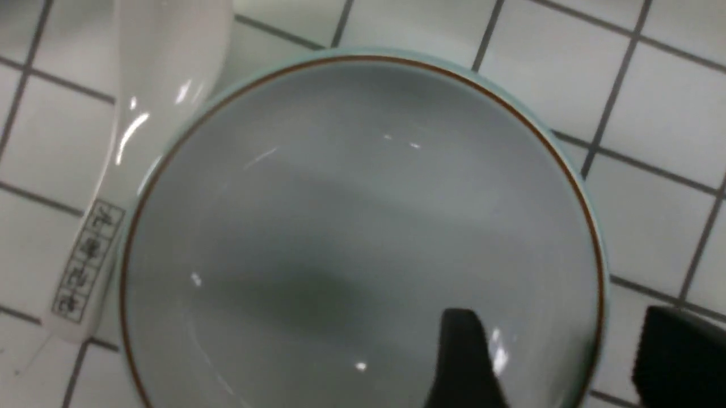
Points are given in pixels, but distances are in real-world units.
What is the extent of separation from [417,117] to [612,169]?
0.07 metres

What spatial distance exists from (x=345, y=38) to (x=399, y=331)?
0.10 m

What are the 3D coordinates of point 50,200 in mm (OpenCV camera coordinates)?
(-110, -4, 176)

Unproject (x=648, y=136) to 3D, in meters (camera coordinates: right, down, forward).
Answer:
(0.095, -0.027, 0.179)

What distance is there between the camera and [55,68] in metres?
0.17

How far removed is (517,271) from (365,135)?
66mm

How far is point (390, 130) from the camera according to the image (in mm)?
165

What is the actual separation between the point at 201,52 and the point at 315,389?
117 millimetres

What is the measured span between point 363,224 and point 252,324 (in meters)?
0.05

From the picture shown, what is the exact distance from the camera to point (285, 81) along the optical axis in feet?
0.52

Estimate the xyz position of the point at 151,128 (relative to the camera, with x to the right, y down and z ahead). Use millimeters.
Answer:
(-73, -28, 169)

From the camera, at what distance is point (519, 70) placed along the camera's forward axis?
177 mm

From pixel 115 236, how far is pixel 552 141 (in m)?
0.14

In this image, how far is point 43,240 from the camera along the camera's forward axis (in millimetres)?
177

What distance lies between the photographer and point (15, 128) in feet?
0.57

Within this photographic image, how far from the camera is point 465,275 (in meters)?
0.17

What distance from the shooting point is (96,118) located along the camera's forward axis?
17.5 cm

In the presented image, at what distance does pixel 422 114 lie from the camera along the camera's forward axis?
0.16m
